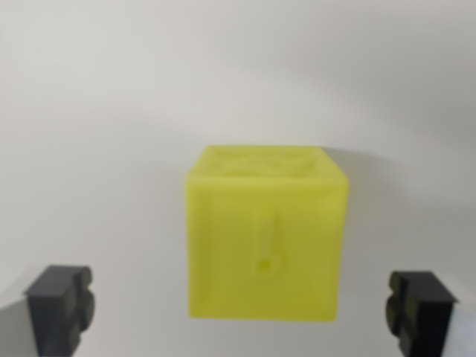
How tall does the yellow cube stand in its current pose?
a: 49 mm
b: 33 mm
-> a
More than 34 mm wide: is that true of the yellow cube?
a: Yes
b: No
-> a
